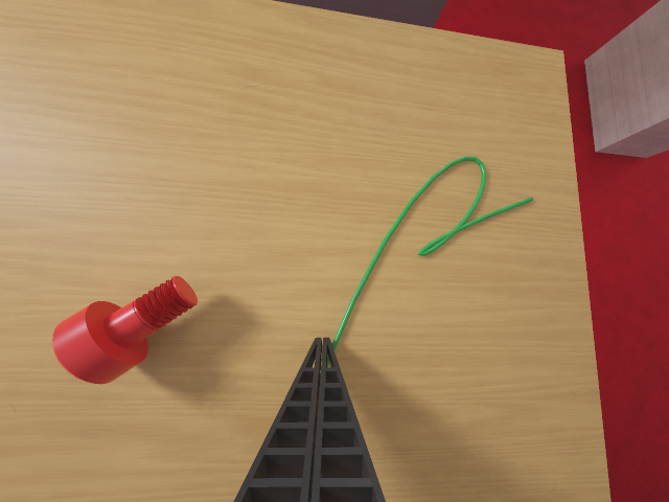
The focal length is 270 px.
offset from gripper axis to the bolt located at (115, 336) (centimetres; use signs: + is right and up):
-9.7, 3.0
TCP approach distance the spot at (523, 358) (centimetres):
1.2
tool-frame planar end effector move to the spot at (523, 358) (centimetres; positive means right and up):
13.8, -2.5
